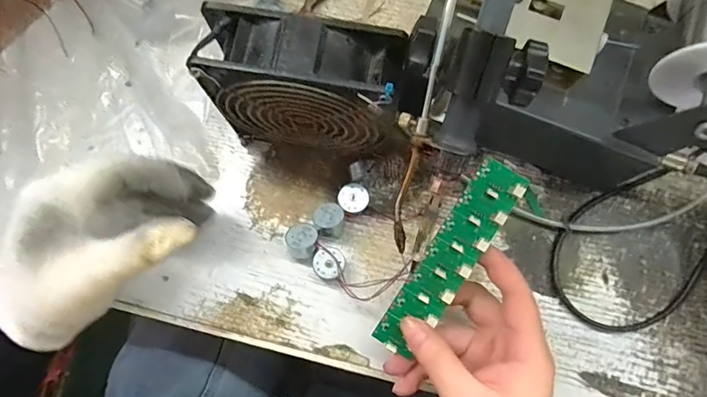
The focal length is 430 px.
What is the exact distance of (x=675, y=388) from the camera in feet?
1.015

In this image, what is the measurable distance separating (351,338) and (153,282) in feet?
0.508

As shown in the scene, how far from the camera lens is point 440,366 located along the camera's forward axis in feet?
0.828

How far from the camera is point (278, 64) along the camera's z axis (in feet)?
0.774

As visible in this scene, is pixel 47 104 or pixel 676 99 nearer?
pixel 676 99

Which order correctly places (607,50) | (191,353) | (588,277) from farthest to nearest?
(191,353) > (588,277) > (607,50)

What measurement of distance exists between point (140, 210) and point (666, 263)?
387 mm

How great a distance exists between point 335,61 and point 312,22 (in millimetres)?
25

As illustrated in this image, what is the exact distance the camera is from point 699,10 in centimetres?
25.1

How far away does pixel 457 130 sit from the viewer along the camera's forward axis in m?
0.217

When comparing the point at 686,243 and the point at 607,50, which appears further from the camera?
the point at 686,243

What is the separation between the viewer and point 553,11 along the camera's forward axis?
0.906 feet

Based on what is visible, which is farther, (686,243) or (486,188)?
(686,243)

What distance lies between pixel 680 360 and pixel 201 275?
360 mm

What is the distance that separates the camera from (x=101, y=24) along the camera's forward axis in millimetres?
367

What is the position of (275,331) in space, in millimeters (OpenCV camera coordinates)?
(-58, 99, 317)

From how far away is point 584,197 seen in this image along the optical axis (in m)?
0.343

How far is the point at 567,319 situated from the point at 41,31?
486 mm

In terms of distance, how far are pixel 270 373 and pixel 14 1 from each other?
0.424 metres

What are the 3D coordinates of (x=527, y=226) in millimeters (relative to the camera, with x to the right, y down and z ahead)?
(137, 22, 337)

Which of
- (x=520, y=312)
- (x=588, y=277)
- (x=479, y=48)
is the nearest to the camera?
(x=479, y=48)

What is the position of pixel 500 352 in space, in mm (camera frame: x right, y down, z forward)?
(91, 95, 264)

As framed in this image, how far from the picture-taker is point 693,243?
0.333 m
